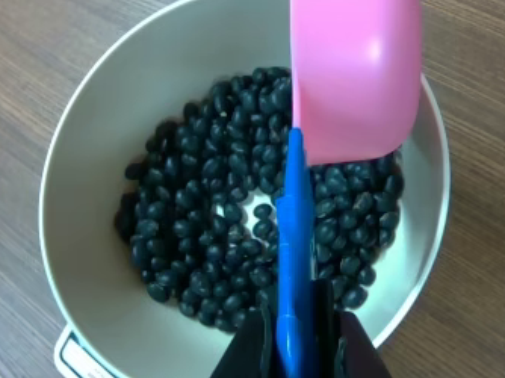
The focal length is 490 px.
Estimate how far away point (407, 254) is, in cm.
20.4
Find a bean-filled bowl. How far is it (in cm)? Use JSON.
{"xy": [167, 151], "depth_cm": 24.8}
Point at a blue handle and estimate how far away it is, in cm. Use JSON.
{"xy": [295, 204], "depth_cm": 9.5}
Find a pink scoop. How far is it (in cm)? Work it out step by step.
Position in the image: (356, 3)
Opposite edges: (292, 44), (421, 44)
Size in the image = 421 - 292 = 129 px
Real size ≈ 3.5 cm
Distance = focal length · real size / size in the image = 490 · 3.5 / 129 = 13.3 cm
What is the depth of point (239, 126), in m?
0.242
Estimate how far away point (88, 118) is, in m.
0.225
